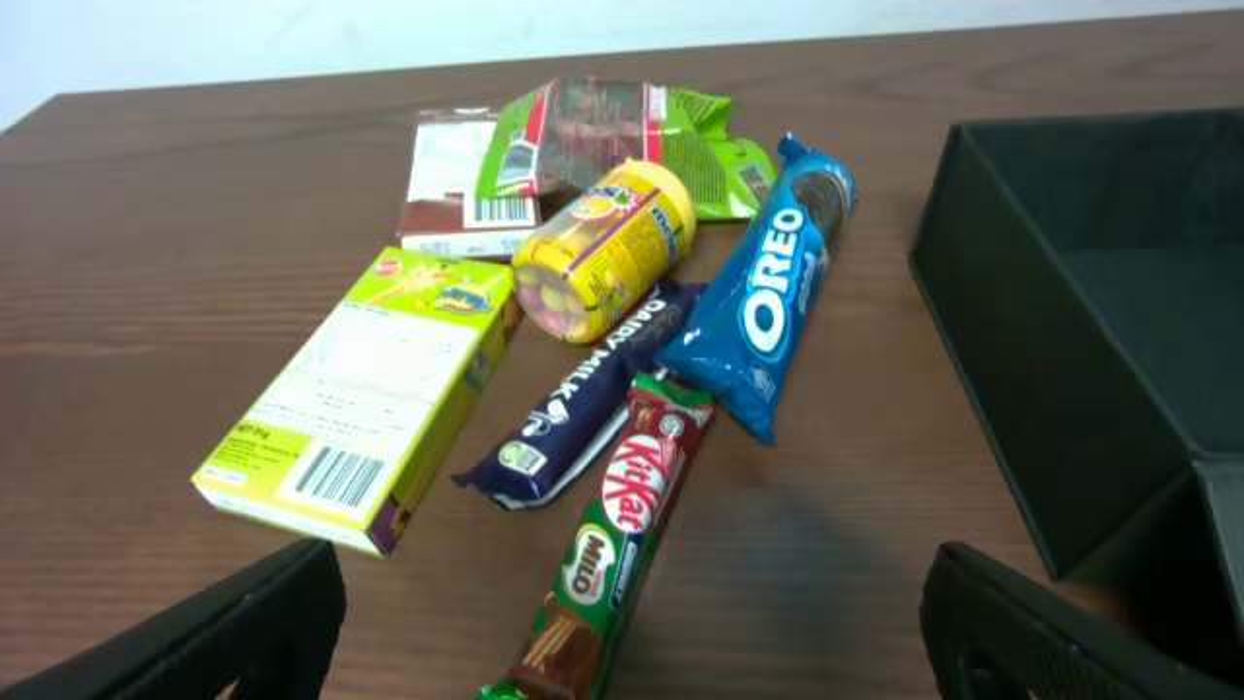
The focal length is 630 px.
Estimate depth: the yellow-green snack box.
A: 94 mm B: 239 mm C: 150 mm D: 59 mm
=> B
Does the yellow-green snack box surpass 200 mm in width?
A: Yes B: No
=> B
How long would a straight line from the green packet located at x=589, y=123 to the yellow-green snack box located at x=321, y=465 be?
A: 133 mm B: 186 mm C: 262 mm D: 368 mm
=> C
